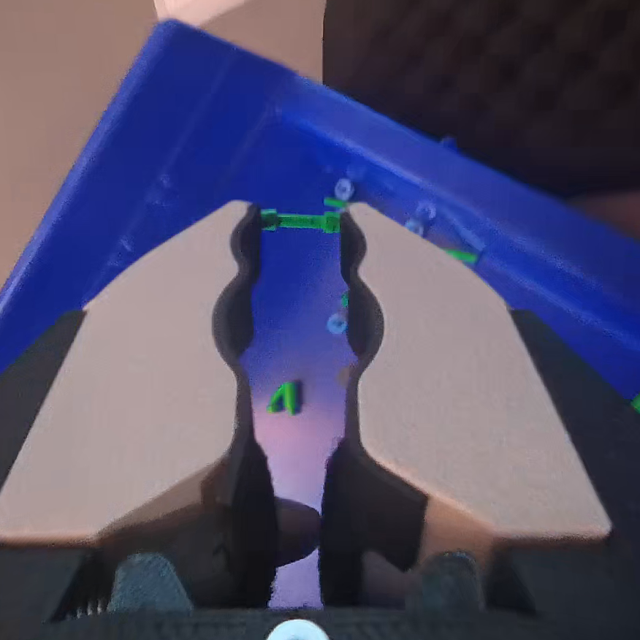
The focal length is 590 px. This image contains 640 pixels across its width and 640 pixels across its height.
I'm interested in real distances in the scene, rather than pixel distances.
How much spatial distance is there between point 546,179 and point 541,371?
0.130 m

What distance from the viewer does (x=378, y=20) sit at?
21.5 cm

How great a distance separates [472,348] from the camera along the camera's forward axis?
0.290 feet

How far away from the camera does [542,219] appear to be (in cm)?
16.1

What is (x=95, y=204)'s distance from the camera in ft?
0.544

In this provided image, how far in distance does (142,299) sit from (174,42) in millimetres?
93

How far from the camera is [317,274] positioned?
236mm

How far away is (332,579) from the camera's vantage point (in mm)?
209

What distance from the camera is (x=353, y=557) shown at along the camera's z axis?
198 mm

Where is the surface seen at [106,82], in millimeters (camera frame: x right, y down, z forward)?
(-109, -122, 285)

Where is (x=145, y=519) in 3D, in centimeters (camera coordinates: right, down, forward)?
(-1.9, 2.1, 6.7)

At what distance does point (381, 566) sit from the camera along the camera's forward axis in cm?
18.0

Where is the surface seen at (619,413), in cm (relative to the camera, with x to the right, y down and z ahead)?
(3.9, 1.1, 7.9)

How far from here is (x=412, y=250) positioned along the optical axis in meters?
0.108
